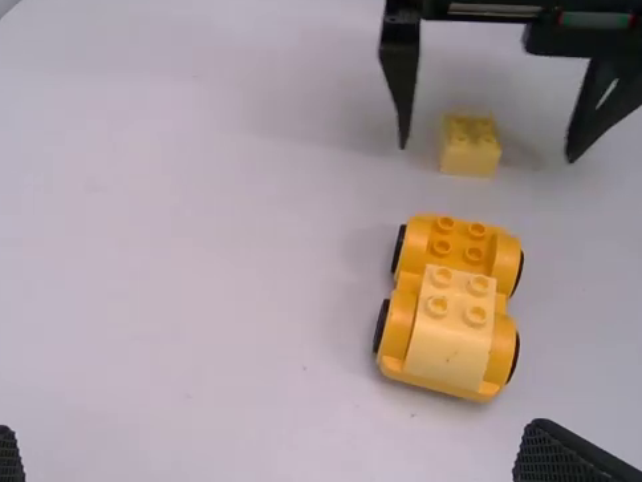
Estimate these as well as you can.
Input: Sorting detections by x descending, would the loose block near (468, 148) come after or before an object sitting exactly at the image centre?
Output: Before.
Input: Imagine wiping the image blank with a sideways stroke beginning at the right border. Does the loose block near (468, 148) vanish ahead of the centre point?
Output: Yes.
